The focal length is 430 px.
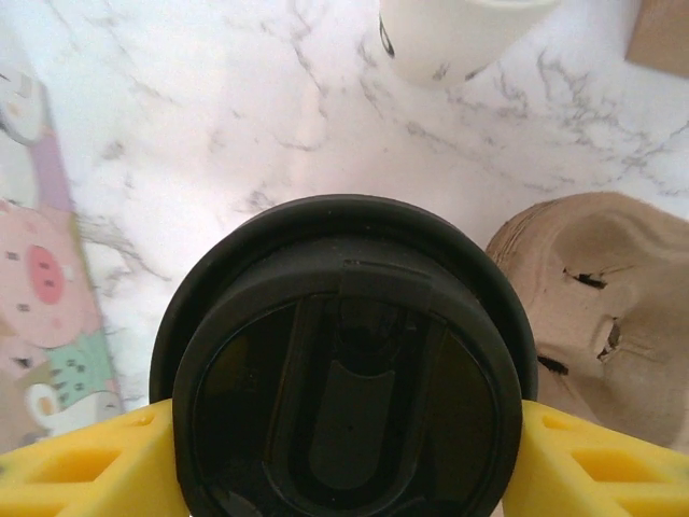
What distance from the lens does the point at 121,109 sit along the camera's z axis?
23.6 centimetres

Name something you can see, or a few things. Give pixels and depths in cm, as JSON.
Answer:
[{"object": "black-lidded takeout coffee", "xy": [345, 399], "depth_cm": 8.4}]

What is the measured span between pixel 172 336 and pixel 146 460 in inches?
1.18

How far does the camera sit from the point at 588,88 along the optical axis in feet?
0.784

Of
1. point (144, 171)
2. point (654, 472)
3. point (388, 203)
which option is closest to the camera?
point (654, 472)

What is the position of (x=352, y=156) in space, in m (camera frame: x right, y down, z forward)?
(0.004, -0.059, 0.239)

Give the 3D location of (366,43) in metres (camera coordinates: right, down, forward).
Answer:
(0.012, -0.122, 0.236)

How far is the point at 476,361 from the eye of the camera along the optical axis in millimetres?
82

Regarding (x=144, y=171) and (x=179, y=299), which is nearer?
(x=179, y=299)

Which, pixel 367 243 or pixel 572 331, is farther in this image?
pixel 572 331

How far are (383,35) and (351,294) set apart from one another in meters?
0.185

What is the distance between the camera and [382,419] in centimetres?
8.5

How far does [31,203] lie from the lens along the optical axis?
0.685 ft

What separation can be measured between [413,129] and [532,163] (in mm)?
70

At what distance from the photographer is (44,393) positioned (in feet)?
0.616

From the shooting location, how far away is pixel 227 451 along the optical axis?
84 millimetres

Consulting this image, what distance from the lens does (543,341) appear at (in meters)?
0.200

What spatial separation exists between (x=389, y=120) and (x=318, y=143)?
0.042 metres
